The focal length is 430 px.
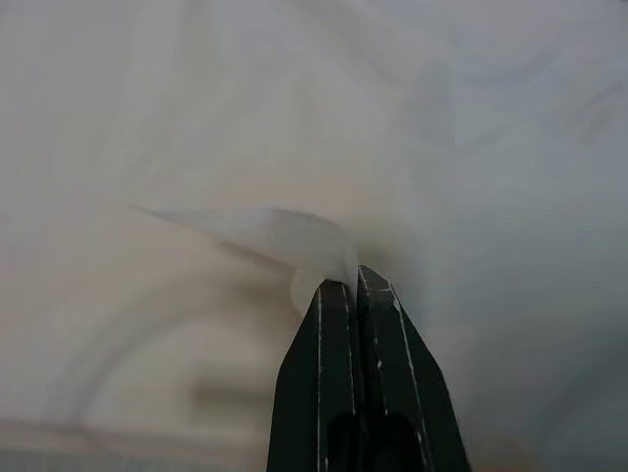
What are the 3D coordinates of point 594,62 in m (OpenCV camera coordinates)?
(0.119, -0.073, 0.175)

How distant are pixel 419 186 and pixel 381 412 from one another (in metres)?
0.124

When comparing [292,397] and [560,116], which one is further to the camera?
[560,116]

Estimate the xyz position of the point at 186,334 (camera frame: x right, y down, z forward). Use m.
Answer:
(-0.051, 0.040, 0.172)

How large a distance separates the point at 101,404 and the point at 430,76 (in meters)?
0.201

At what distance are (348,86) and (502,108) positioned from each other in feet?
0.228

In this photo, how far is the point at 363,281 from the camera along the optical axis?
0.297 ft

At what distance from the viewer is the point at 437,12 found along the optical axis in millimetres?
202

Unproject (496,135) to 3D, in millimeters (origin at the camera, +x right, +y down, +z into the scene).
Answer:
(76, -42, 175)

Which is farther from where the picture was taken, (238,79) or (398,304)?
(238,79)

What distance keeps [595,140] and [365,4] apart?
0.127m

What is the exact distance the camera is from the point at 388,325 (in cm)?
7.6

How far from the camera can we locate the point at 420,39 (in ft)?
0.652

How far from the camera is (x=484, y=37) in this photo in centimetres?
19.1

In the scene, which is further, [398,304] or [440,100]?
[440,100]

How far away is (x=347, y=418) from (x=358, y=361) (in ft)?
0.043

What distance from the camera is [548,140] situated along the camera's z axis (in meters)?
0.169

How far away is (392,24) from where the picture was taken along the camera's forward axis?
0.205 metres

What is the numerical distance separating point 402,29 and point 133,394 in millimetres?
204

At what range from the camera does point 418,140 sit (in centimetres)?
18.2

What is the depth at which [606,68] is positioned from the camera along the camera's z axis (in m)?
0.173
